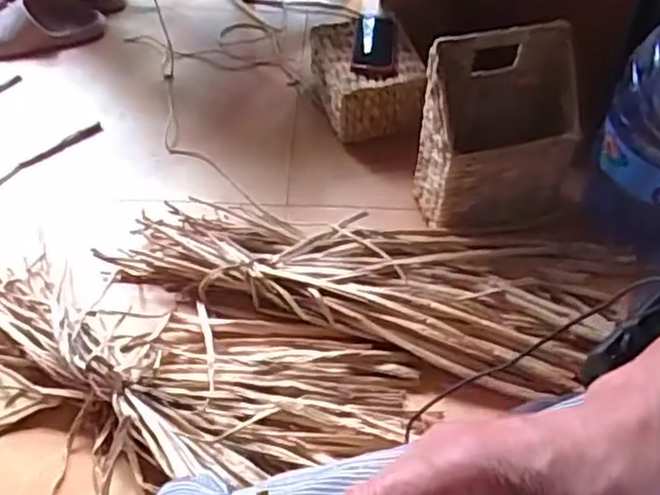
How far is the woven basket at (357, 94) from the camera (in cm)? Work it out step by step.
Opposite edges: (351, 20), (351, 143)
Physical size ≈ 23.3 cm
Size in the image = 143 - 20 = 123 px
Focal length ≈ 690 px
Distance = focal length × physical size / size in the image = 690 × 23.3 / 123 = 130.7 cm
